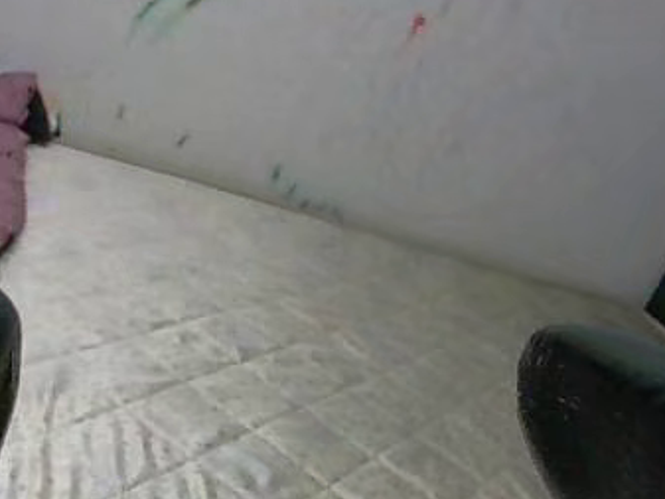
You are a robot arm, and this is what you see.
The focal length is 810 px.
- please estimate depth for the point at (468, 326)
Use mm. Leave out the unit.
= 1314
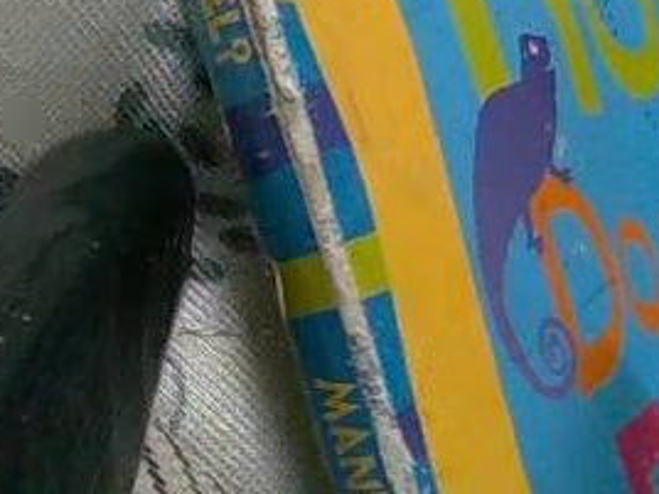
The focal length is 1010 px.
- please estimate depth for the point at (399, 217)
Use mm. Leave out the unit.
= 102
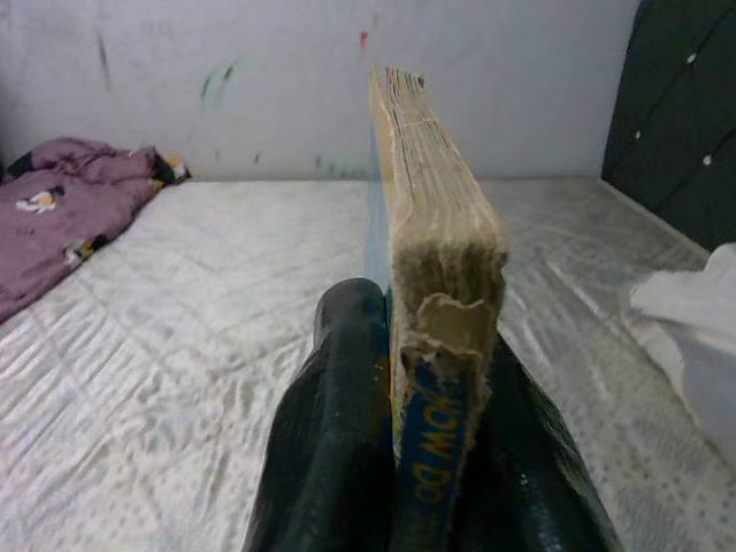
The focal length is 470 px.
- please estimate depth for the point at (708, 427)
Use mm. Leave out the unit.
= 511
